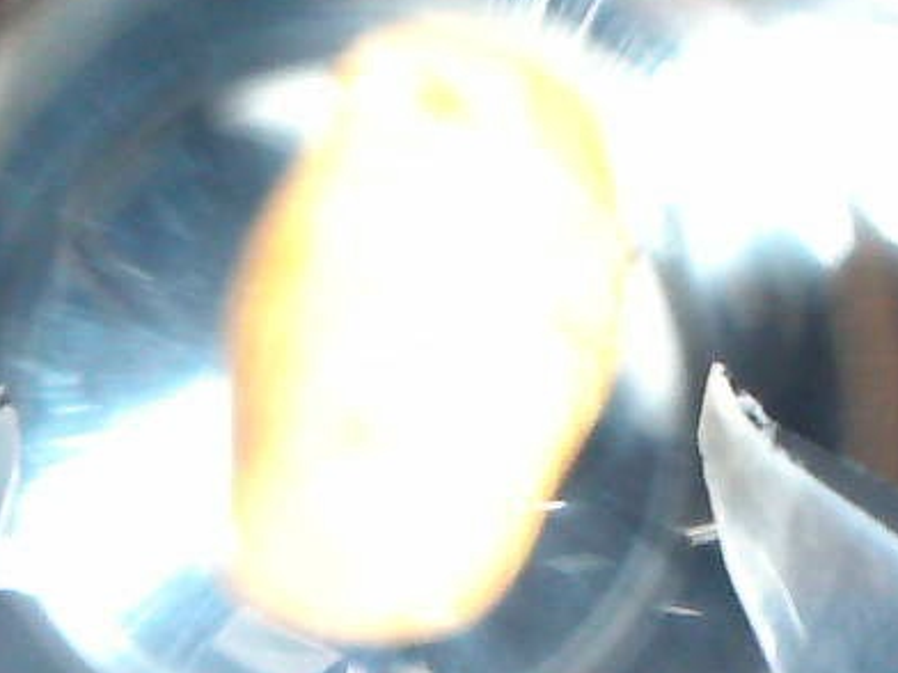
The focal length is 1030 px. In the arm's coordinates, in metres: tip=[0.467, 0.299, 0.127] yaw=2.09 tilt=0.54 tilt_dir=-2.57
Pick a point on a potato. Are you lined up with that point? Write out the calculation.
Potato: at (418, 337)
Going straight down, the gripper lands at: (377, 417)
Offset right in the image ≈ 0.005 m
Offset up in the image ≈ 0.010 m
Image right, in the arm's axes = (cos(yaw), sin(yaw)) = (cos(2.09), sin(2.09)) = (-0.496, 0.868)
Image up, in the arm's axes = (-sin(yaw), cos(yaw)) = (-0.868, -0.496)
Move = offset right × image right + offset up × image up = 0.005 × (-0.496, 0.868) + 0.010 × (-0.868, -0.496) = (-0.011, -0.001) m
New position = tip + move = (0.467, 0.299) + (-0.011, -0.001) = (0.456, 0.298) m
Distance to move = √((-0.011)² + (-0.001)²) = 0.011 m
Lined up (within 0.02 m)? 0.011 < 0.02, so yes
